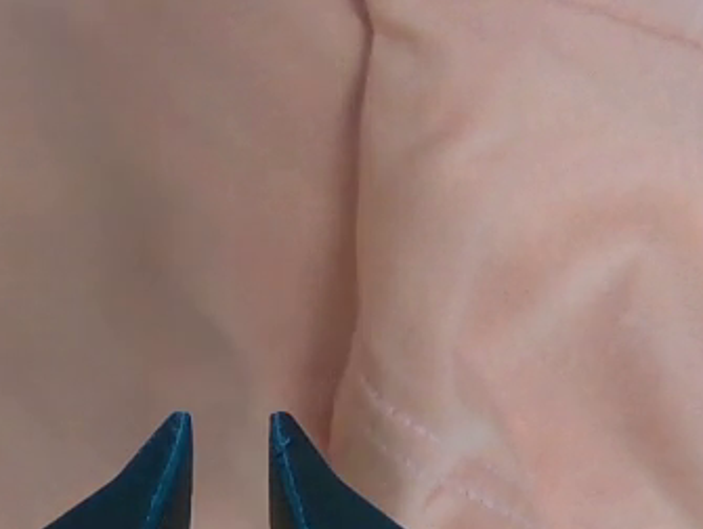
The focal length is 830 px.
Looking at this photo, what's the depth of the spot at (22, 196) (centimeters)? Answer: 14.9 centimeters.
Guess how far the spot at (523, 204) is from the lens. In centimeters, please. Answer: 16.8 centimeters.
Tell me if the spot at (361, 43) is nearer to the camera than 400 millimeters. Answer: Yes.
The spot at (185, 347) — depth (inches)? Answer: 6.5 inches.
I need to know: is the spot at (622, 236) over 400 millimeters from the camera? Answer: No.
